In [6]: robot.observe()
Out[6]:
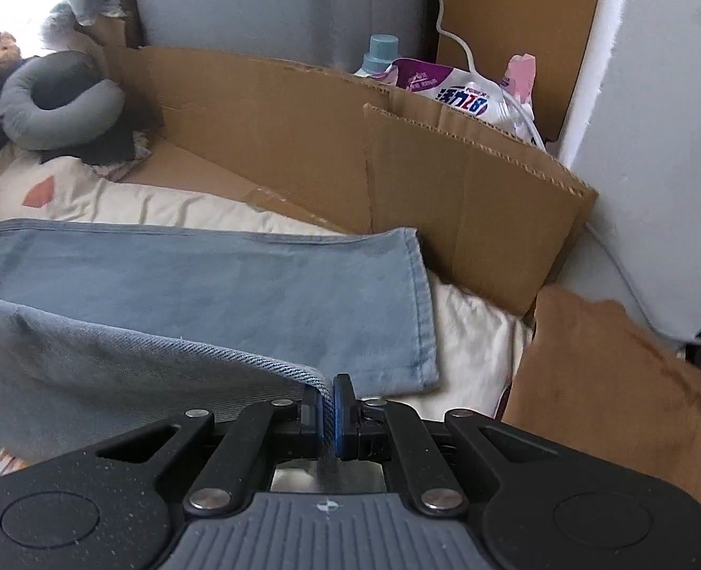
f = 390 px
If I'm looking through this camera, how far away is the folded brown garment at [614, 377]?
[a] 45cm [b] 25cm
[b]
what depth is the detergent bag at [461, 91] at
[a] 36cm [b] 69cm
[a]
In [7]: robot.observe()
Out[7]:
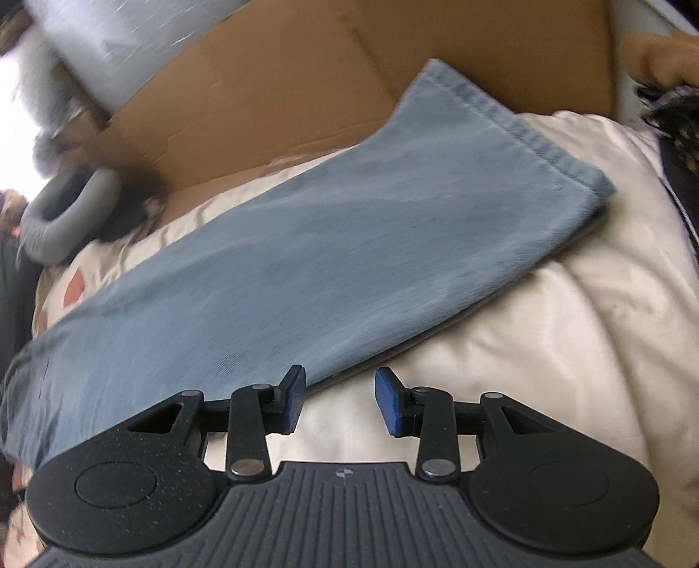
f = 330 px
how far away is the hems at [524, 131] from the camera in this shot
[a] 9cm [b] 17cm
[b]
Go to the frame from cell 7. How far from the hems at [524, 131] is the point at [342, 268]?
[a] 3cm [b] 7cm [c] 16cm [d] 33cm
[c]
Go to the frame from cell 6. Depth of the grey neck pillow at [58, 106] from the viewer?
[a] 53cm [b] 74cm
[a]
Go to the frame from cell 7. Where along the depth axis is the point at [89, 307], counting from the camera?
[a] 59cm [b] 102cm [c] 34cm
[c]
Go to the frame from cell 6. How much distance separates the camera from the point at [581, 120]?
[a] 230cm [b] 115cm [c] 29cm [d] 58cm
[c]
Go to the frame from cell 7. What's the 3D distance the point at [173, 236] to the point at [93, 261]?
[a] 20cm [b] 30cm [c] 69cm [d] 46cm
[a]
